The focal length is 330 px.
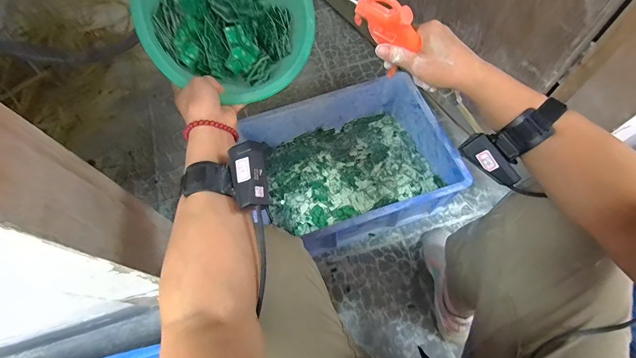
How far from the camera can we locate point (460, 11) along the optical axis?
73.1 centimetres

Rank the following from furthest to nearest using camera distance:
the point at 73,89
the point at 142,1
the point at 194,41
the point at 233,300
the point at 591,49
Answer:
the point at 73,89
the point at 591,49
the point at 194,41
the point at 142,1
the point at 233,300

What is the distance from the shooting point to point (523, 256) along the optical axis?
407mm

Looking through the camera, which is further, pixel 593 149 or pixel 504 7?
pixel 504 7

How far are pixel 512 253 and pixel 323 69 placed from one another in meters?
0.851

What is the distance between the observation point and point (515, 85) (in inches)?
13.85

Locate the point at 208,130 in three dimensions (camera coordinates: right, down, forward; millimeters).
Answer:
(-126, -56, 376)

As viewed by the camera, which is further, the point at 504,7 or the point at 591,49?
the point at 504,7

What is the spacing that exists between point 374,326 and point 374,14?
64.9cm

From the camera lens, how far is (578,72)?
62.4 centimetres

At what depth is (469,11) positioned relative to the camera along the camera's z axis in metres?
0.714

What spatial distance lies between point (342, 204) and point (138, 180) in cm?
61.3

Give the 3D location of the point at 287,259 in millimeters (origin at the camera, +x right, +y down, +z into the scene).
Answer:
(-37, 98, 402)

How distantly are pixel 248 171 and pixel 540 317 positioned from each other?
1.242 ft

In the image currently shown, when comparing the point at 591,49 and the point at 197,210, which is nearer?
the point at 197,210

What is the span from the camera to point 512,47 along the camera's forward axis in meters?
0.675

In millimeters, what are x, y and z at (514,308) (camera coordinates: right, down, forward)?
(245, 162, 409)

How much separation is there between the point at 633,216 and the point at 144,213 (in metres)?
0.668

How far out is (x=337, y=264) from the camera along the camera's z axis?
0.814m

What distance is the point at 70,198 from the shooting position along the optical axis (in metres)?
0.388

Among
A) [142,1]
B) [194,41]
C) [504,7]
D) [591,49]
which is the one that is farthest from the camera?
[504,7]

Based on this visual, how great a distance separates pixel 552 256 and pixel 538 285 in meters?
0.039

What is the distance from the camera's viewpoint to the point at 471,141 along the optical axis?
38.5cm
